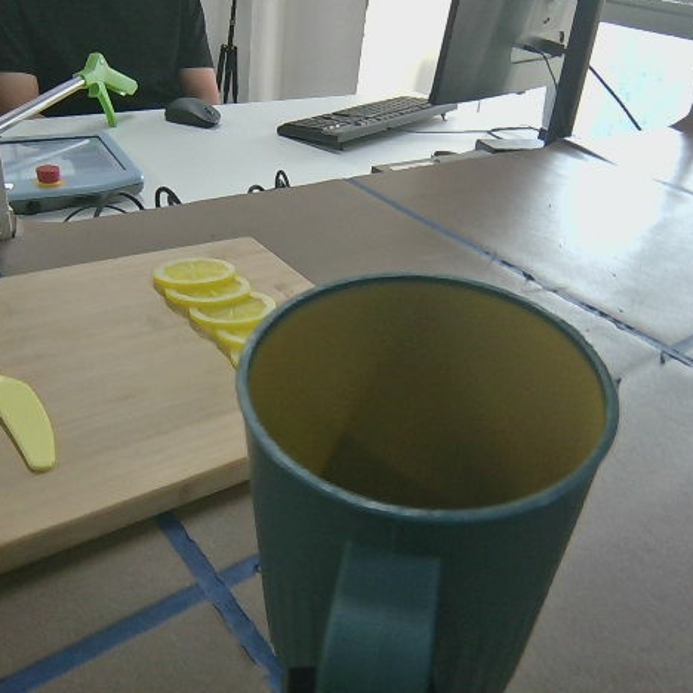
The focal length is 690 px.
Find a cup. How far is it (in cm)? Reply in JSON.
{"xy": [413, 541], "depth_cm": 12.1}
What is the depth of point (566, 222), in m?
0.740
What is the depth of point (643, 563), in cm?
33.5
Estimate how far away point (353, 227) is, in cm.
67.3
